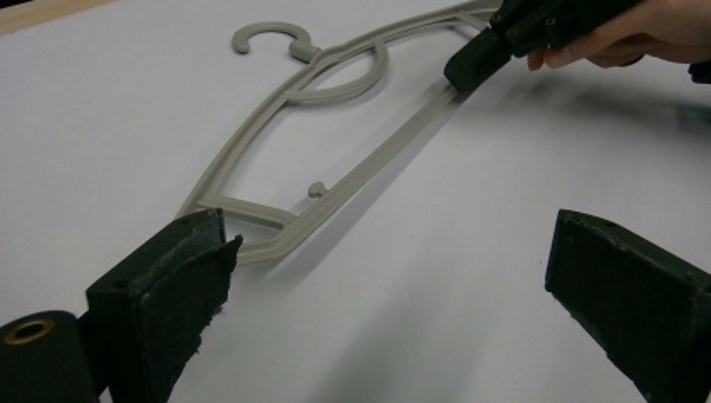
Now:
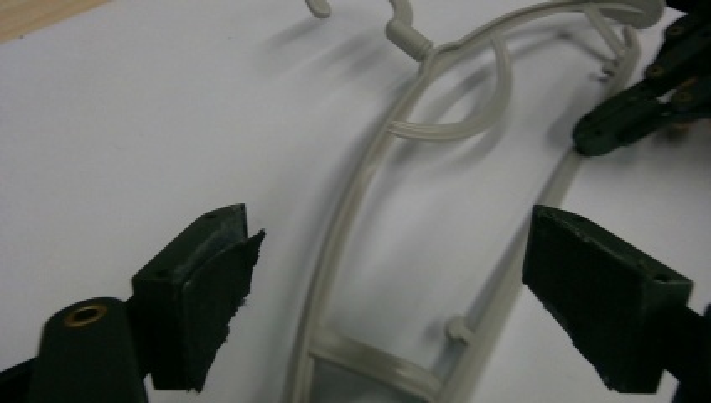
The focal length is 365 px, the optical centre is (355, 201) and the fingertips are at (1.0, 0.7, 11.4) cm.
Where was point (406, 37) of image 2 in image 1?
[304, 51]
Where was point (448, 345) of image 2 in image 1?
[307, 198]
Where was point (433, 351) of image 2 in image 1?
[295, 201]
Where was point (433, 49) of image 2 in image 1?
[321, 51]
